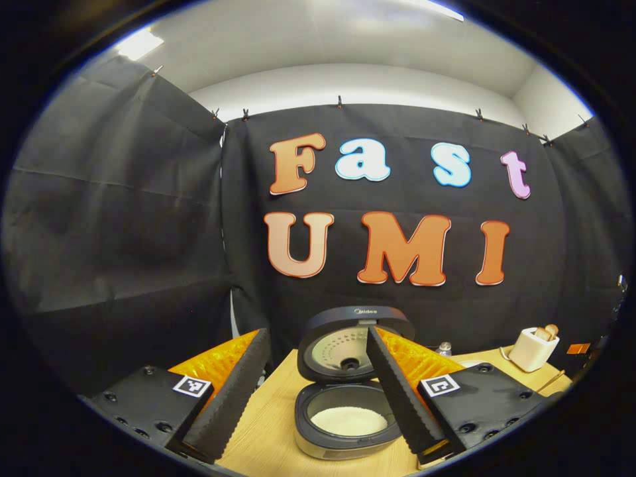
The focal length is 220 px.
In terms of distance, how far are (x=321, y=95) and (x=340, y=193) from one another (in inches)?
24.28

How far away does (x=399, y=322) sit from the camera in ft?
0.99

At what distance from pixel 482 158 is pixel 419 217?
1.596 ft

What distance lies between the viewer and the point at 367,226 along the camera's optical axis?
2.507ft

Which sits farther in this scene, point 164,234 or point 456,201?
point 456,201

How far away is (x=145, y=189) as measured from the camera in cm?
50.5

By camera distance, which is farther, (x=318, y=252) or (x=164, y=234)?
(x=318, y=252)

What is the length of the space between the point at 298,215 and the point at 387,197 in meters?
0.35

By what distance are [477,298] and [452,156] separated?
68.4 centimetres

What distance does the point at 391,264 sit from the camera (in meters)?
0.75

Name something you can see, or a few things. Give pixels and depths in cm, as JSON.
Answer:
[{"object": "open cooker", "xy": [348, 390], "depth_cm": 33.1}]

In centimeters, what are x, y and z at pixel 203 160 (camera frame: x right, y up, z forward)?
(-49.8, 39.0, 77.3)

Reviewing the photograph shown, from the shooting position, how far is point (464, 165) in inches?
27.33

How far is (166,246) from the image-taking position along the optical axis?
60.6 cm

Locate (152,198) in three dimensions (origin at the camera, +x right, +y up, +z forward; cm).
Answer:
(-55.3, 15.5, 53.6)

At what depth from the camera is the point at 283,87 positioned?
0.86 m

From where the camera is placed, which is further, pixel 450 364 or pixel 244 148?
pixel 244 148

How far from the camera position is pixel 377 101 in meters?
0.78
